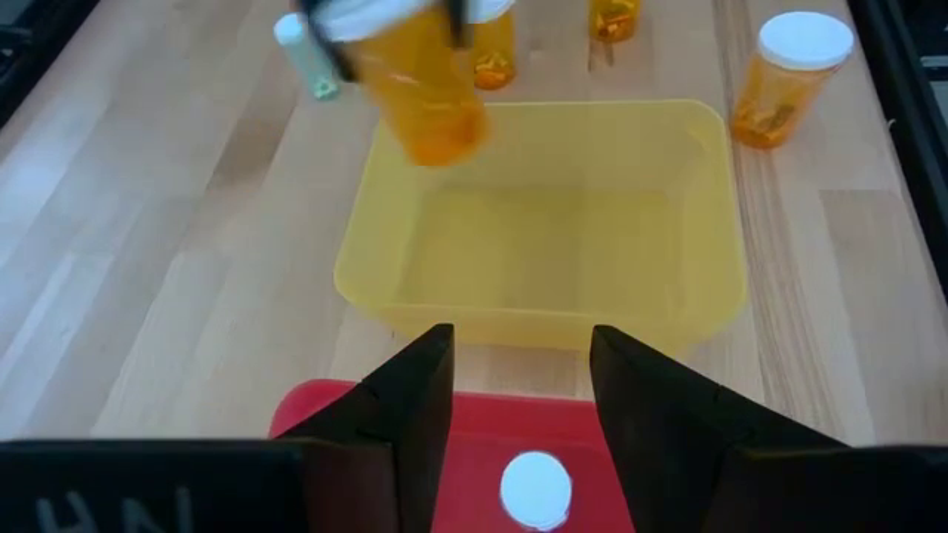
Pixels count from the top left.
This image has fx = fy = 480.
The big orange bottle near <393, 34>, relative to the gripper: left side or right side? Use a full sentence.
Relative to my fingers, the big orange bottle near <393, 34> is on my left.
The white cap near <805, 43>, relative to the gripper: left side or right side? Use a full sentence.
Relative to my fingers, the white cap near <805, 43> is on my right.
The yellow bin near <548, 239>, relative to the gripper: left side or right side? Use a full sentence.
Relative to my fingers, the yellow bin near <548, 239> is on my right.
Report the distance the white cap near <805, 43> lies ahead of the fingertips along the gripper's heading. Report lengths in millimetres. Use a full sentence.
Only counting the approach direction, the white cap near <805, 43> is forward of the fingertip plane by 186 millimetres.
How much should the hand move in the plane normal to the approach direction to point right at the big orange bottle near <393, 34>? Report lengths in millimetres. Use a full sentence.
Aligning the claw with the big orange bottle near <393, 34> in the end effector's frame takes 39 millimetres left and 76 millimetres up.
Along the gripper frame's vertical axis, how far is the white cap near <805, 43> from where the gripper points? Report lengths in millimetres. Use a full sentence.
In the gripper's frame, the vertical correction needed to align with the white cap near <805, 43> is 84 millimetres up.
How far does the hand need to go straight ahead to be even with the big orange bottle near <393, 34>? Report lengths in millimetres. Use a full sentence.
Measured along the approach axis, the fingertips are short of the big orange bottle near <393, 34> by 83 millimetres.
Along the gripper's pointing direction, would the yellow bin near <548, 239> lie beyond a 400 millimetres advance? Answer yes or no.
No.
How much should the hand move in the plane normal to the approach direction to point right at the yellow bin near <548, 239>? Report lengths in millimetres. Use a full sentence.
Aligning the claw with the yellow bin near <548, 239> in the gripper's own frame takes 33 millimetres right and 28 millimetres down.
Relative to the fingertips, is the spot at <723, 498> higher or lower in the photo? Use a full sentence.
In the photo, the spot at <723, 498> appears lower than the fingertips.
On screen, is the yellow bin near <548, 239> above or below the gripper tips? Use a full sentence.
In the shot, the yellow bin near <548, 239> is above the gripper tips.
